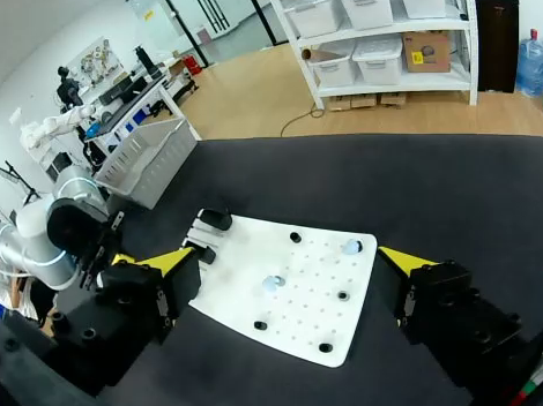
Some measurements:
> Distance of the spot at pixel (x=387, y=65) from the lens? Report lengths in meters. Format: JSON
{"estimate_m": 1.2}
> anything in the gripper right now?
nothing clearly gripped; yellow tips are by the white board's edges
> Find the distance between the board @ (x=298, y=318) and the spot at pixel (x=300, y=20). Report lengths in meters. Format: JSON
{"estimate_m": 1.5}
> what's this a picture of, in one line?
A robot workspace where yellow-tipped black jaws flank a white perforated board on a dark table, with storage shelves behind.
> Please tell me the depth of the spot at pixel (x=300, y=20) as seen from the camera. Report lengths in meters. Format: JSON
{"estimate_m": 1.1}
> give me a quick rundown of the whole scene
A white board with rows of small holes lies on a dark tabletop, with several black pieces and two pale blue ones on it. Black gripper parts with yellow tips come in from both sides, and a grey crate and a pale robot arm are at the left. Behind the table there's a wood-coloured floor, a white shelf with bins and a cardboard box, and a cluttered workbench.
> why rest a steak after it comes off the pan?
so it keeps more of its juices when cut
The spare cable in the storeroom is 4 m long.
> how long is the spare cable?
4 m
